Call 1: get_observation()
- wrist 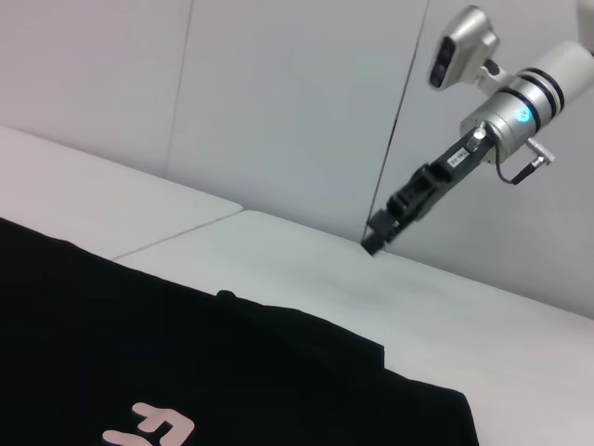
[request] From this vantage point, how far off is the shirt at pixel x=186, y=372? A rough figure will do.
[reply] Around 43 centimeters
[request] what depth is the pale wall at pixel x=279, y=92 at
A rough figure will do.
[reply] Around 84 centimeters
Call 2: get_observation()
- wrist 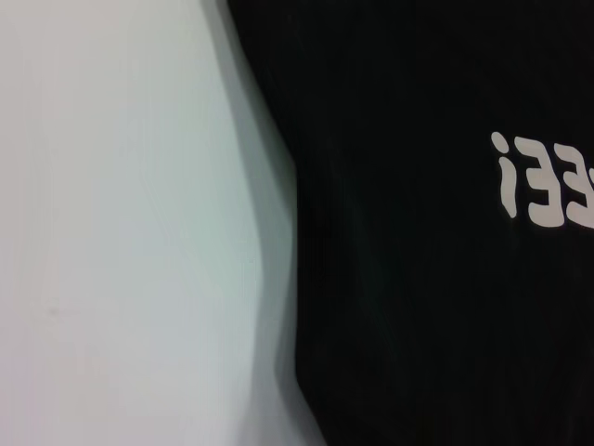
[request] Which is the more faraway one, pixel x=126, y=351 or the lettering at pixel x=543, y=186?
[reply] The lettering at pixel x=543, y=186
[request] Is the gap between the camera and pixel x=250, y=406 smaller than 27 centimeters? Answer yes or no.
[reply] Yes
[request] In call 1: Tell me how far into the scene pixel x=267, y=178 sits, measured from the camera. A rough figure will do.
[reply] Around 88 centimeters
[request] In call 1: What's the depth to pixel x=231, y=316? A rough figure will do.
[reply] Around 52 centimeters
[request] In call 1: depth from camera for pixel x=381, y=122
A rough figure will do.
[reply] Around 80 centimeters
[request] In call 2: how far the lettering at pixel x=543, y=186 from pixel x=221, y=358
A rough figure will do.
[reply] Around 22 centimeters
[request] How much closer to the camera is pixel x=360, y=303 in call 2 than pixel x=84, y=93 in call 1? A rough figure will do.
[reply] 73 centimeters
